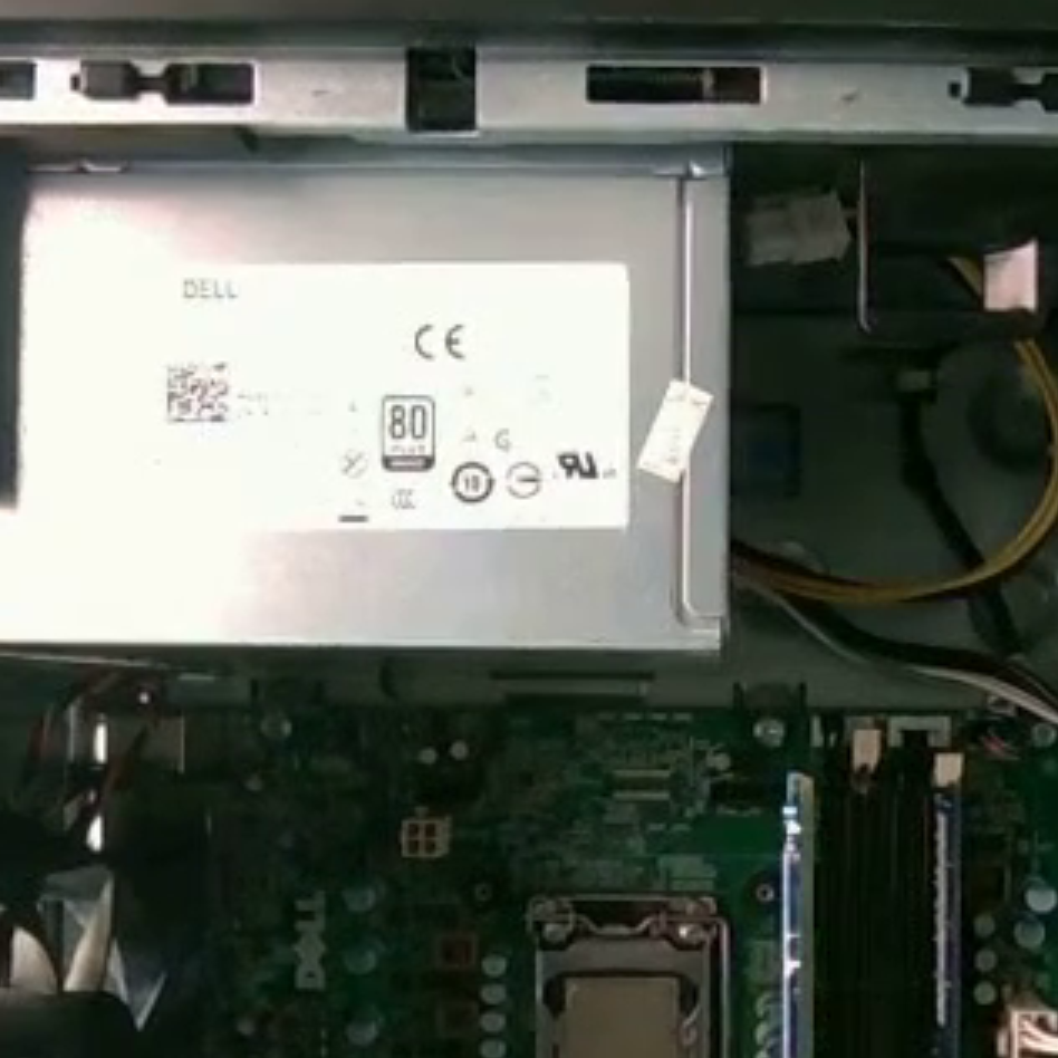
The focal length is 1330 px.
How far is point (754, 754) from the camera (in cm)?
35.5
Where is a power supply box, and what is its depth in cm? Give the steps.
Position in the image: (363, 400)
Edge pixels: (16, 399), (726, 404)
Size in pixels = √((726 − 16)² + (404 − 399)²) = 710 px
Real size ≈ 11.4 cm
Distance from the camera = focal length × real size ÷ size in pixels = 1330 × 11.4 ÷ 710 = 21.4 cm
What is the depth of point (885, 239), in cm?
21.6
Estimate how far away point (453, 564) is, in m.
0.213
